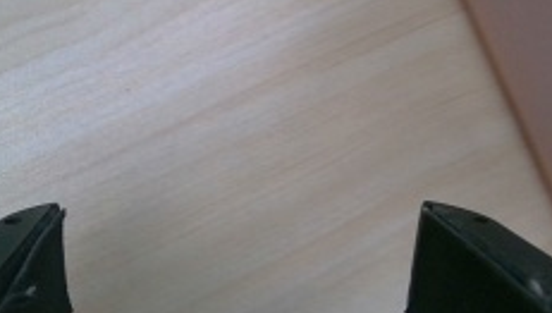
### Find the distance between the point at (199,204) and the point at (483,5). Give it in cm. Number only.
10.8

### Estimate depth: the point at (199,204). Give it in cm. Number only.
14.3

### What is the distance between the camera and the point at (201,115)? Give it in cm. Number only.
14.6

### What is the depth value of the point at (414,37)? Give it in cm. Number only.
17.6

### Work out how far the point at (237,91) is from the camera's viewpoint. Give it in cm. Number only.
15.1

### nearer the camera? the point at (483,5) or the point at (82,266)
point at (82,266)

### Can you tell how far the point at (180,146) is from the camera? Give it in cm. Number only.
14.3

